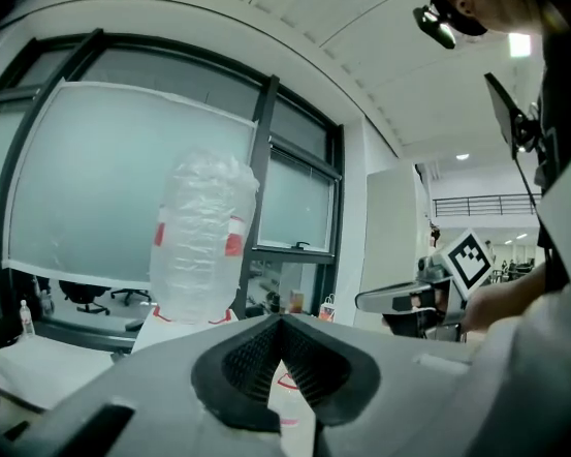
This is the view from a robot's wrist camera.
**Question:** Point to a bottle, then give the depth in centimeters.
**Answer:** (x=203, y=240), 32 cm

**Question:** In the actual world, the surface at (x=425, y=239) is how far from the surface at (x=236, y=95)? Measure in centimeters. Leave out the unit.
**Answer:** 206

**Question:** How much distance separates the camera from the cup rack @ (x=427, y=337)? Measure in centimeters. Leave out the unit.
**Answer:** not in frame

